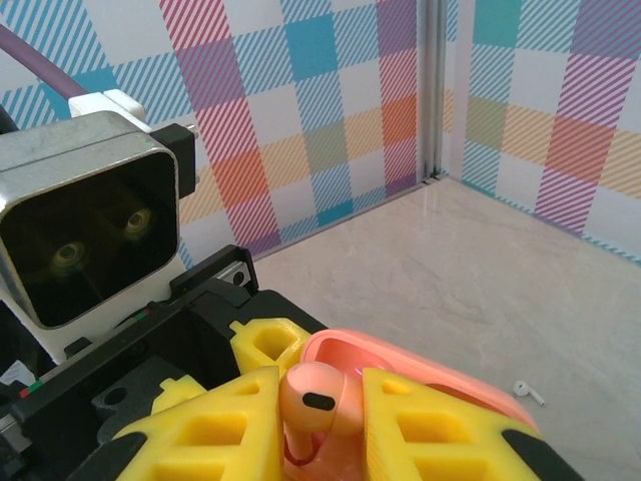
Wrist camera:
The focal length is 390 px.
[INFO] pixel (x=319, y=269) z-depth: 0.642m
[INFO] sensor-to-pixel (x=103, y=285) distance: 0.102m
[INFO] sensor-to-pixel (x=621, y=275) distance: 0.538m
[INFO] farther one between pixel (x=33, y=133) and pixel (x=281, y=312): pixel (x=281, y=312)
[INFO] pixel (x=281, y=312)–pixel (x=103, y=285) distance: 0.054m
[INFO] pixel (x=352, y=135) depth (from camera): 0.761m
[INFO] pixel (x=483, y=346) z distance from camera: 0.479m
